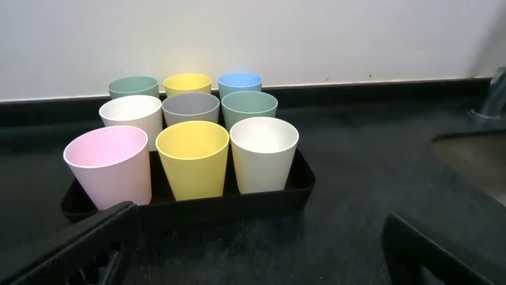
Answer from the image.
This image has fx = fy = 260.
(1) Before I go further, how long is the yellow cup @ (192, 142)?
Solution: 86 mm
(2) What gripper opening do I need for the yellow cup @ (192, 142)?
Solution: 62 mm
(3) the white cup @ (264, 137), width
Solution: 63 mm
